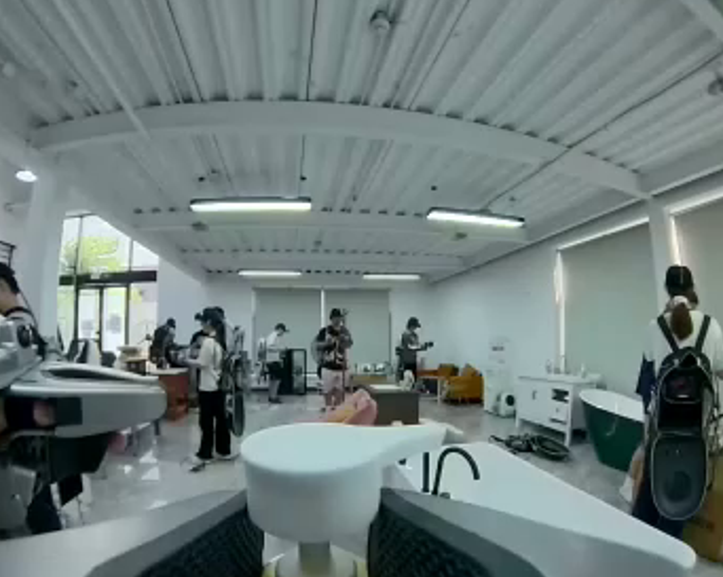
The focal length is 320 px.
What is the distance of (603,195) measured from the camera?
10.665 ft

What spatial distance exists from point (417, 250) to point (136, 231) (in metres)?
4.210

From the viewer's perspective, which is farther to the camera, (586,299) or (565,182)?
(586,299)

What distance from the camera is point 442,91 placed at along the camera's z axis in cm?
199.1

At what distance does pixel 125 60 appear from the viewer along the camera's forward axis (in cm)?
135.2

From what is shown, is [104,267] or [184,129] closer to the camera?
[184,129]

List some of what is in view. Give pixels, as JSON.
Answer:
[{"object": "black backpack", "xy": [681, 400]}]

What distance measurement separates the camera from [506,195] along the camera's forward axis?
11.558 ft

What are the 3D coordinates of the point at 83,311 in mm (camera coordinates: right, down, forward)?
(-4980, 286, 4478)

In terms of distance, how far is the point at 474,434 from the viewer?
3.731 meters

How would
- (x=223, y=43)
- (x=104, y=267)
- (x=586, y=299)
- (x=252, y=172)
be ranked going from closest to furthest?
(x=223, y=43)
(x=252, y=172)
(x=586, y=299)
(x=104, y=267)

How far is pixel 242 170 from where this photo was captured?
9.271 feet

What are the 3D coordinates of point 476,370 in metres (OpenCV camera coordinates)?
(2.159, 1.487, 5.656)

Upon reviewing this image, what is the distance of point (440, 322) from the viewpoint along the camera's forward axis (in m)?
5.652

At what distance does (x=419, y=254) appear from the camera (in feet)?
17.865

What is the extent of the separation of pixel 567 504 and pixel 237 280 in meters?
5.072

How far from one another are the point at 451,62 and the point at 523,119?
84.6cm

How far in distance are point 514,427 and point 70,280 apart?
7.872 m
